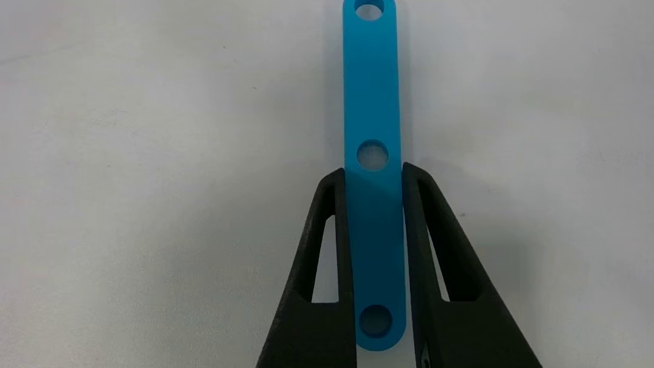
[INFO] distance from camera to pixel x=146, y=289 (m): 0.127
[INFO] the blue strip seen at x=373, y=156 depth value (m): 0.130
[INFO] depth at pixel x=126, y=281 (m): 0.128
